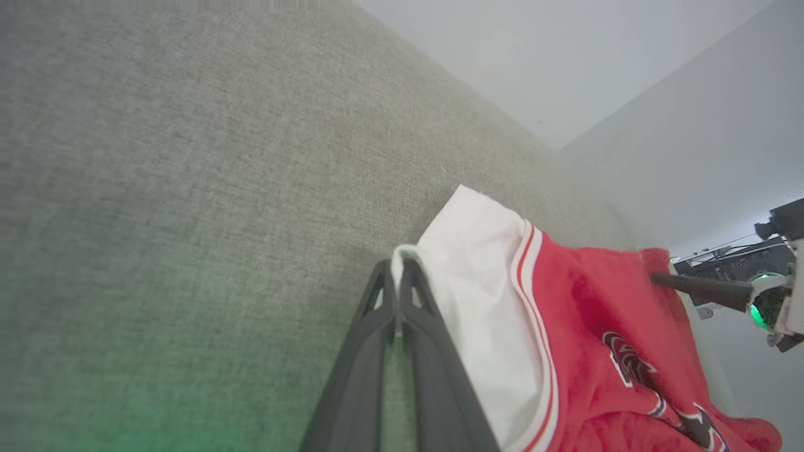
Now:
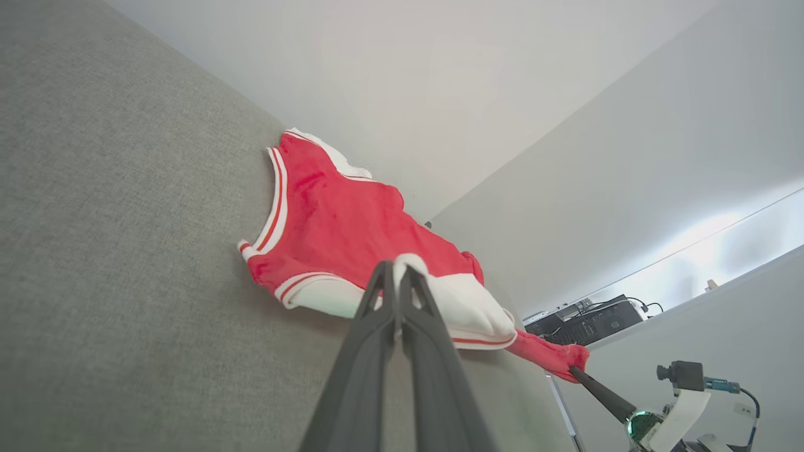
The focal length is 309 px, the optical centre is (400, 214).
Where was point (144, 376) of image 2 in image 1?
out of view
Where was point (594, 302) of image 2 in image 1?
[734, 246]
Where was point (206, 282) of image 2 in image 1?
hidden
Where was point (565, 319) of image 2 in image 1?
[694, 264]
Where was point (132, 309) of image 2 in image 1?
[247, 430]
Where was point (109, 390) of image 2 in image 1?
out of view
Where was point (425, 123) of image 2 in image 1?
[570, 16]
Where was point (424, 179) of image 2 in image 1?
[555, 100]
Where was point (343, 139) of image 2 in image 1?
[453, 52]
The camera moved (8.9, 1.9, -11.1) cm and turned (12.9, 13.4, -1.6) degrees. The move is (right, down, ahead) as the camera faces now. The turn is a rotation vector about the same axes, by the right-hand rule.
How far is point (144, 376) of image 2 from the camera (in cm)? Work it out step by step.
Match in image 1: out of view, so can't triangulate
Depth by eye ≈ 15.3 cm
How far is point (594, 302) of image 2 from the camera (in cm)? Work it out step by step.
Match in image 1: (734, 246)
Lens distortion: too large to triangulate
Depth by eye ≈ 152.8 cm
